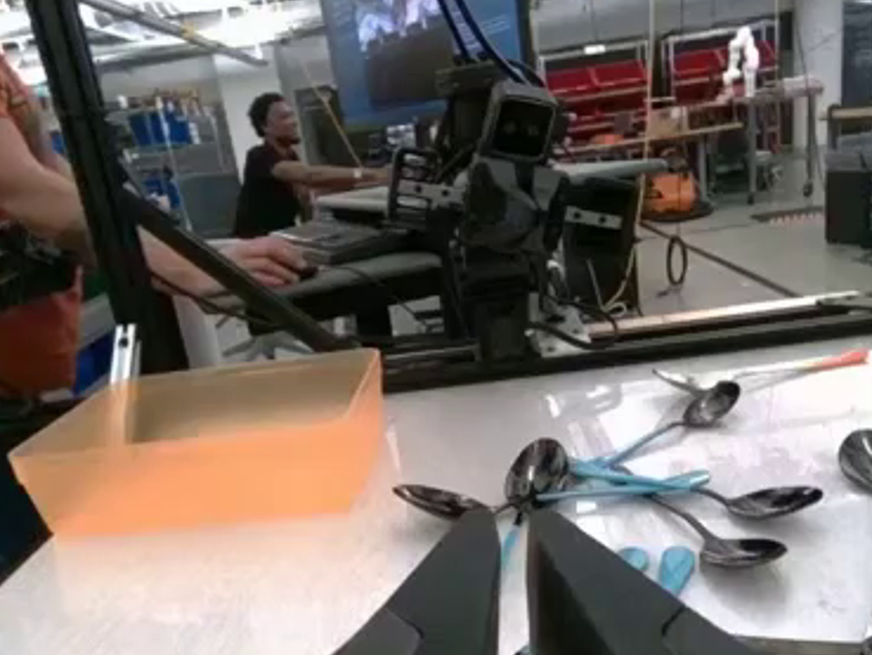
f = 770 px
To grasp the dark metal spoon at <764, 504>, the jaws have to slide right.
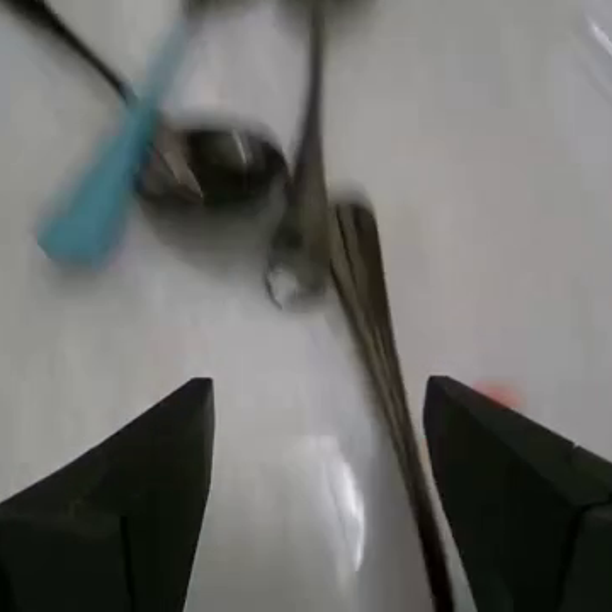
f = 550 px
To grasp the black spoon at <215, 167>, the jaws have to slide left.
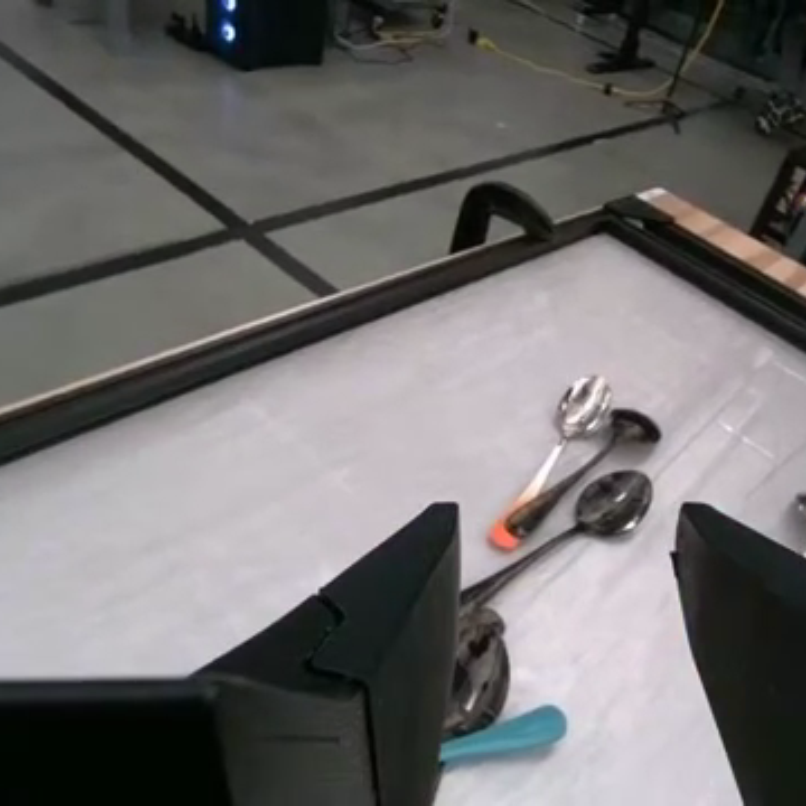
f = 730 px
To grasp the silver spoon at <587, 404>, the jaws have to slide right.
